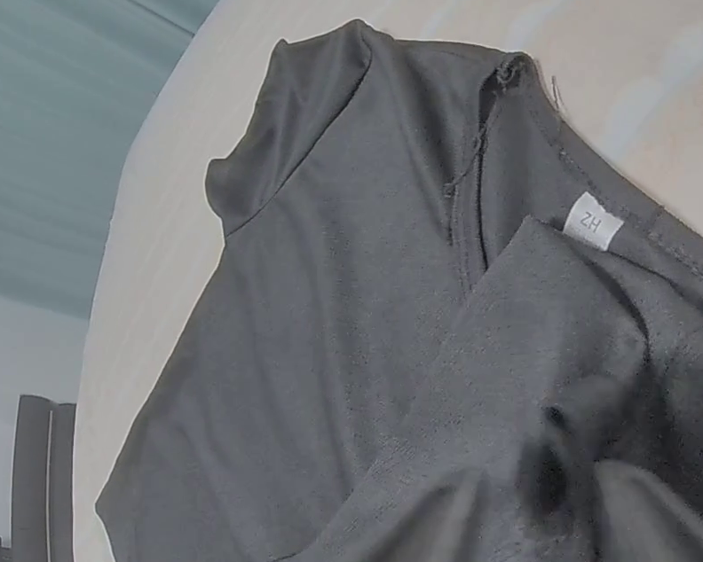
The image puts the spot at pixel (246, 208) at a depth of 34.2 centimetres.
The image puts the spot at pixel (277, 505) at a depth of 23.1 centimetres.
The estimated depth of the spot at pixel (460, 302) from the camera is 16.4 centimetres.
The distance from the camera to the spot at pixel (571, 282) is 9.5 centimetres.
The range from the camera to the spot at pixel (372, 3) is 31.4 centimetres.
The spot at pixel (644, 355) appears at a camera distance of 8.6 centimetres.
